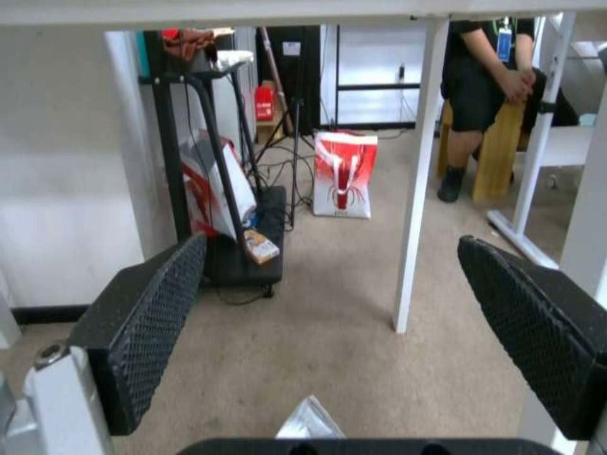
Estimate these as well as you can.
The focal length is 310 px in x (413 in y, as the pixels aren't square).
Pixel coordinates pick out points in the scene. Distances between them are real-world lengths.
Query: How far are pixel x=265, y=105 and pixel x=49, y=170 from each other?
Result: about 1.76 meters
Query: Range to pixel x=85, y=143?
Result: about 0.81 meters
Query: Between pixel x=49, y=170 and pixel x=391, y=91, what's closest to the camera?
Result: pixel x=49, y=170
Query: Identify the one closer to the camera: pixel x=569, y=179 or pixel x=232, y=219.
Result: pixel x=232, y=219
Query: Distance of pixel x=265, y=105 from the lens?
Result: about 2.43 meters
